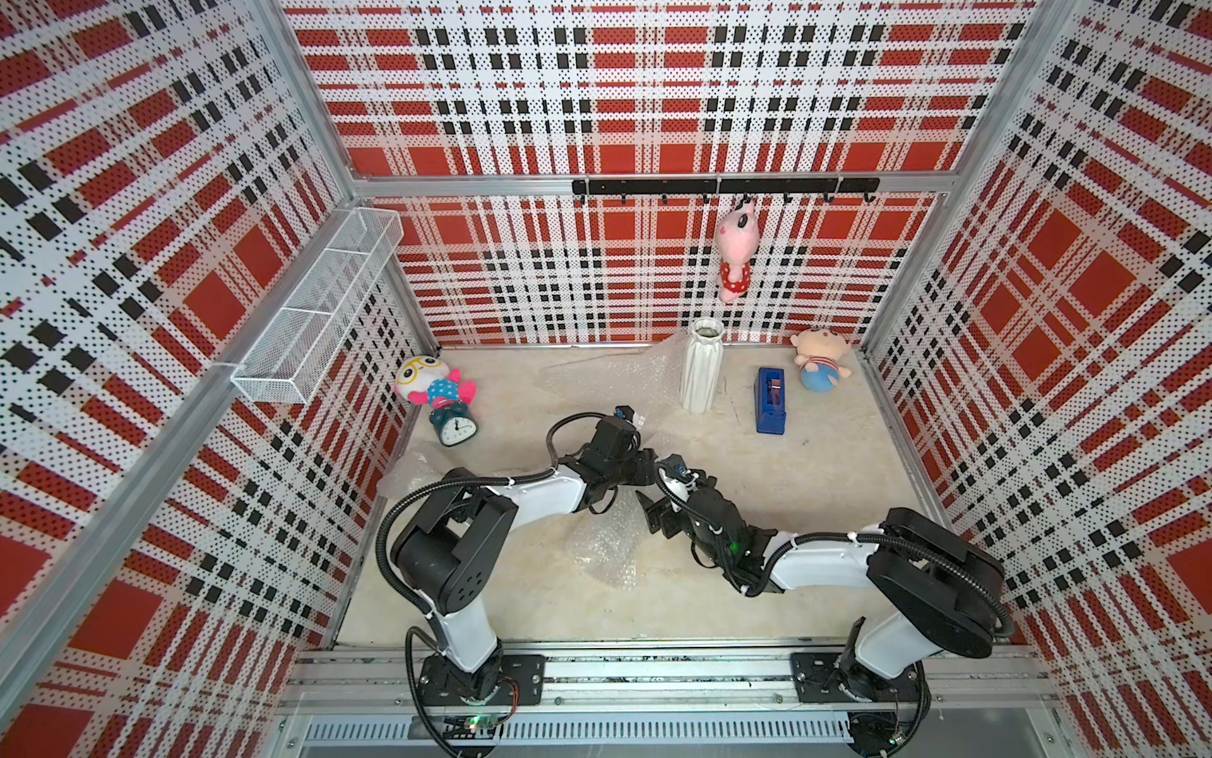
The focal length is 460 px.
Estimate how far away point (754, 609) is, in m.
0.827
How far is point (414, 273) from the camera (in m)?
1.090
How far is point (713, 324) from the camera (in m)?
0.962
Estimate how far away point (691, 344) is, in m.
0.959
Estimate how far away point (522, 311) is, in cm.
120.4
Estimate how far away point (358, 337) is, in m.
0.965
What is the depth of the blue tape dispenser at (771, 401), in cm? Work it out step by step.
Opposite edges: (771, 369), (771, 433)
Real size: about 15.2 cm
Apparent size = 433 - 369 = 64 px
Depth = focal length * real size / apparent size = 460 * 15.2 / 64 = 109.2 cm
